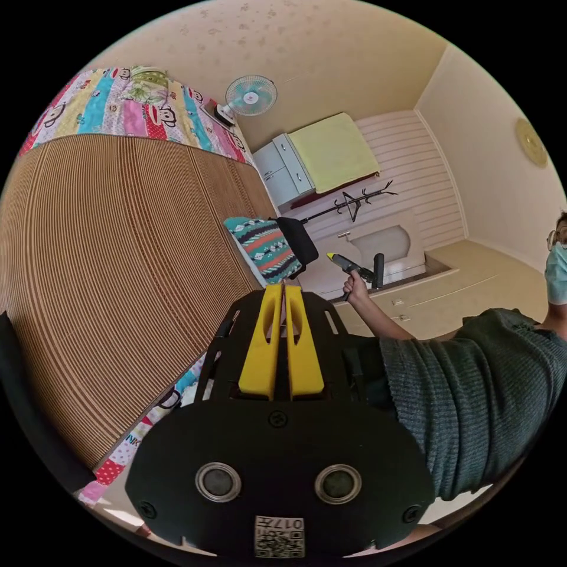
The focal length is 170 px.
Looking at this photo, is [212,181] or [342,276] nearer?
[212,181]

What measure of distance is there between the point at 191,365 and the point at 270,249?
515 mm

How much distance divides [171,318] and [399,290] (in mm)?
1875

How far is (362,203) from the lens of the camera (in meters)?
2.008

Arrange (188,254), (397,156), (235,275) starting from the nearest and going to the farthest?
(188,254) → (235,275) → (397,156)

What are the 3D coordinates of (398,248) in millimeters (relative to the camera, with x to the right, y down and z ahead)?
(1681, -588, 2126)

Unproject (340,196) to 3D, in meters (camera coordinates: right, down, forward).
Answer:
(0.736, -1.246, 2.004)

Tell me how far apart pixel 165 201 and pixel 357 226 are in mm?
2394

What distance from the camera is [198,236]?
1.620 ft

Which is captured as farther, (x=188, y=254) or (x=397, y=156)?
(x=397, y=156)

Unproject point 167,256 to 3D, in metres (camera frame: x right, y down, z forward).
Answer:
(-0.328, -0.088, 0.381)

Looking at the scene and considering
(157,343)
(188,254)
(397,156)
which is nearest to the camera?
(157,343)

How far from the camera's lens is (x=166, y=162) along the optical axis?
38.8cm

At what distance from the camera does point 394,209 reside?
1899 millimetres

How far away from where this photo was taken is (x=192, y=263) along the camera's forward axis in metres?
0.455

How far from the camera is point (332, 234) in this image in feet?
7.792

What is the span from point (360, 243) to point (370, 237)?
0.564ft

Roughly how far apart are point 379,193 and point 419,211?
2.234 feet

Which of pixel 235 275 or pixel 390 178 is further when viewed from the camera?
pixel 390 178

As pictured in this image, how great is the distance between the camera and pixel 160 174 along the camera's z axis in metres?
0.371

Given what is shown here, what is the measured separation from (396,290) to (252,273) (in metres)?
1.545

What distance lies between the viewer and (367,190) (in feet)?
6.184

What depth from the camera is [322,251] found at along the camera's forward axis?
8.333ft
